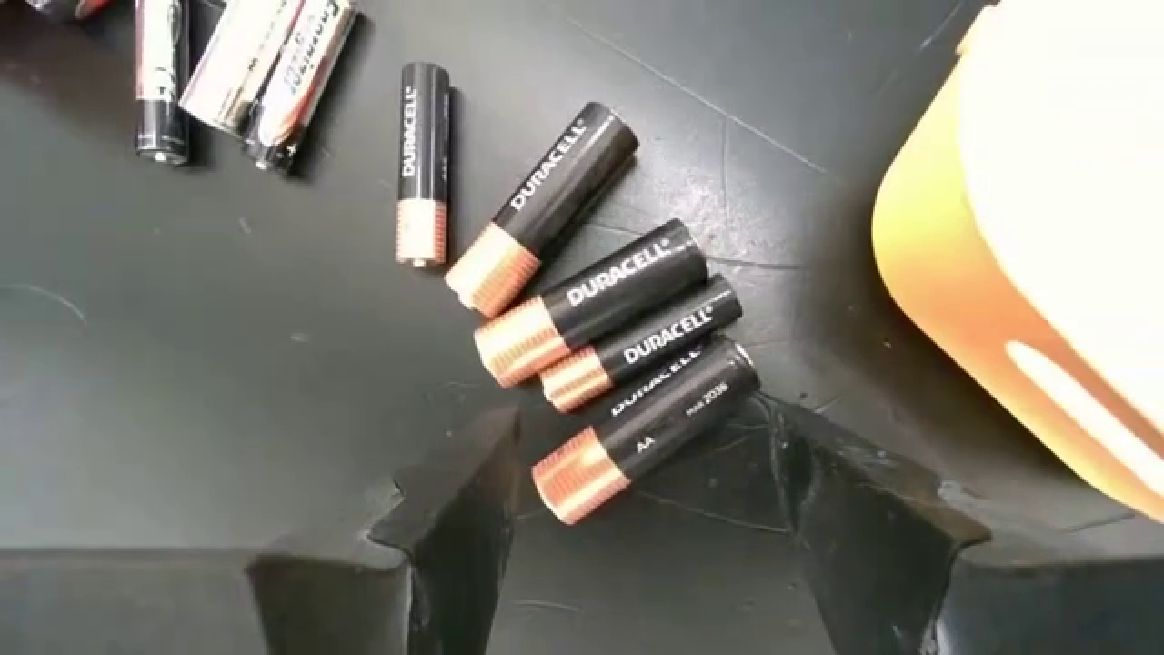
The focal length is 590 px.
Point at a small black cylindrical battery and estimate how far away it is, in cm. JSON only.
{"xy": [422, 184], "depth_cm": 13.0}
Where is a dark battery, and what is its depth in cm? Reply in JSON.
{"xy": [595, 146], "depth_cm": 12.4}
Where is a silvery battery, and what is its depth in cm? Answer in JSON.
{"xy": [257, 44], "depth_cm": 13.5}
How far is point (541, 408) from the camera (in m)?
0.135
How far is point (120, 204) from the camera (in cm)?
15.4
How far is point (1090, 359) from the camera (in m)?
0.066
